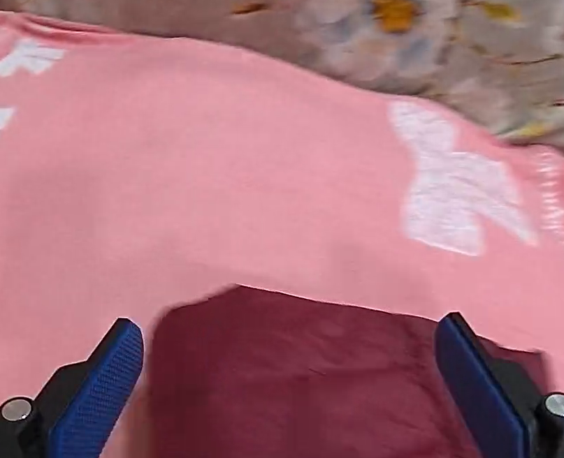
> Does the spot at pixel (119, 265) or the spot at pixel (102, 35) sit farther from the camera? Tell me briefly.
The more distant is the spot at pixel (102, 35).
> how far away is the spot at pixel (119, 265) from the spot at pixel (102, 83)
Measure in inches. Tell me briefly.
Roughly 10.7in.
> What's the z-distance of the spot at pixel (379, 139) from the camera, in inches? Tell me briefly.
It's about 22.4in away.
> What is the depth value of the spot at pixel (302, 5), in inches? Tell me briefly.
Close to 20.3in.
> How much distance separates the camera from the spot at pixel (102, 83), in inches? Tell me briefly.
About 19.7in from the camera.
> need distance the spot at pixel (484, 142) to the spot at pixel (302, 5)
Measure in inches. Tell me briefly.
It's about 14.3in.
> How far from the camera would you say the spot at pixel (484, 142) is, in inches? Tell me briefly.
Around 25.2in.
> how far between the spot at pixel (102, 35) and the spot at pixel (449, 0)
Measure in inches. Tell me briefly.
I'd say 19.5in.
